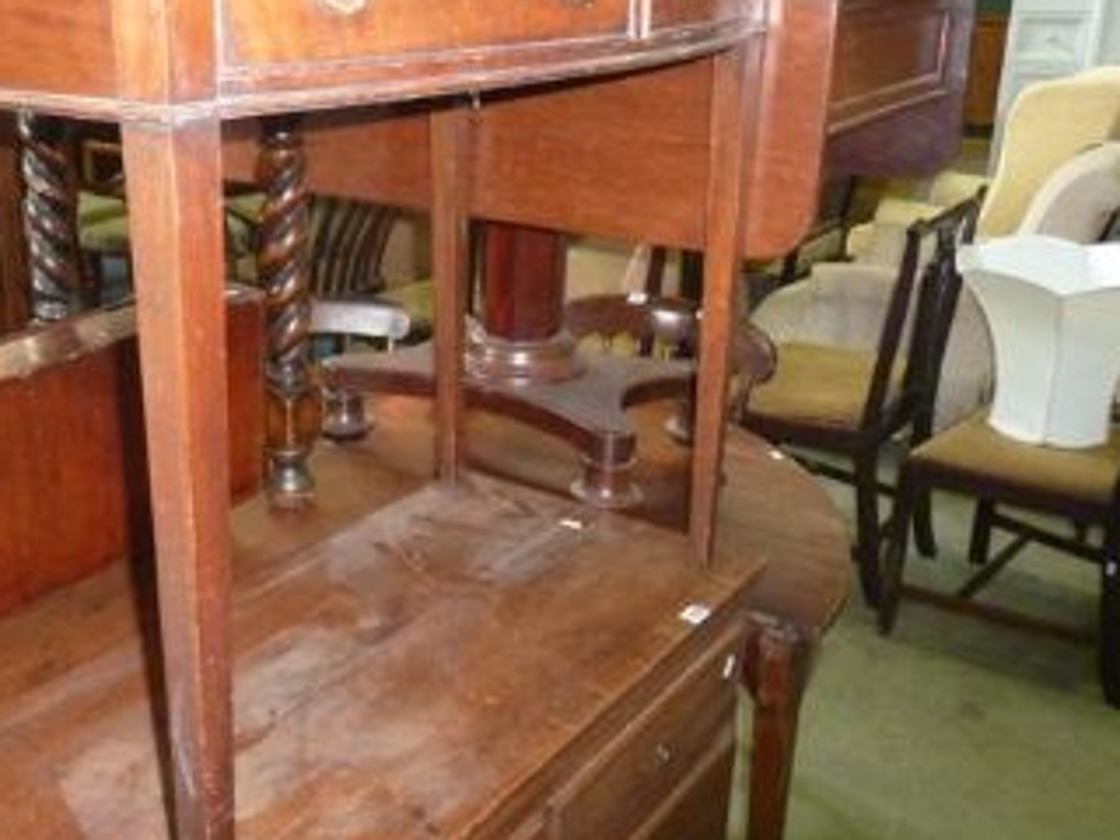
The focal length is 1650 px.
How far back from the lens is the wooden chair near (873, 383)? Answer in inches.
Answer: 142.1 in
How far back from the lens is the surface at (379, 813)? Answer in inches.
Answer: 57.3 in
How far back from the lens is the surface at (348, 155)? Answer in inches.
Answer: 91.4 in
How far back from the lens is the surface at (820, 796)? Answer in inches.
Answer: 119.1 in
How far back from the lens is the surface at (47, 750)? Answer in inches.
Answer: 60.2 in
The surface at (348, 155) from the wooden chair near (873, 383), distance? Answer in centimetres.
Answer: 173.8 cm
